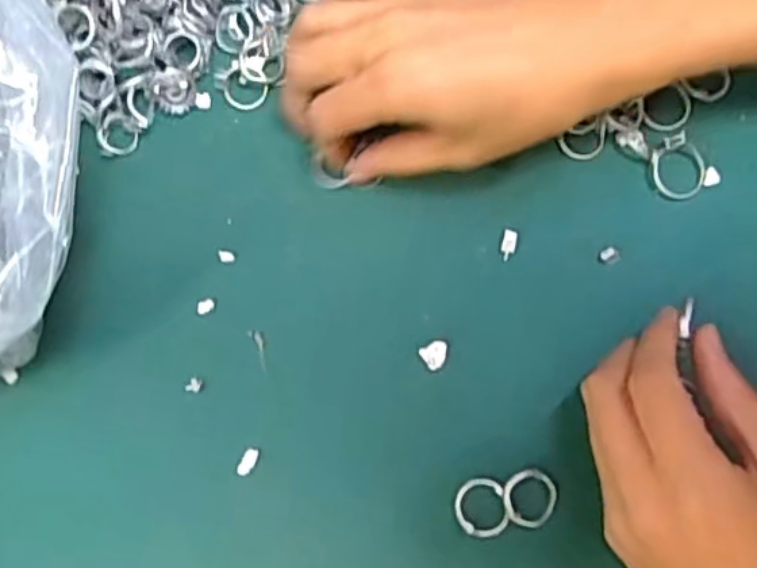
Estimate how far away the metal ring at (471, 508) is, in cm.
29.0
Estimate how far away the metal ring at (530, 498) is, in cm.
29.0
